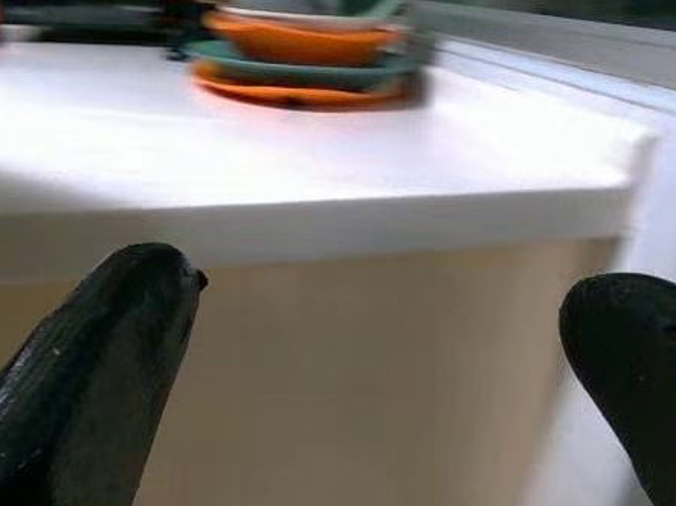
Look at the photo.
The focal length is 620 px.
At what distance from the camera does the spot at <611, 75> appear? In cm, please. Number only.
Answer: 44.4
At what distance from the camera does the spot at <673, 345> appear? In cm, please. Number only.
Answer: 7.6
At what distance from the camera does the spot at <598, 236> appear? In cm, please. Number only.
Answer: 37.6
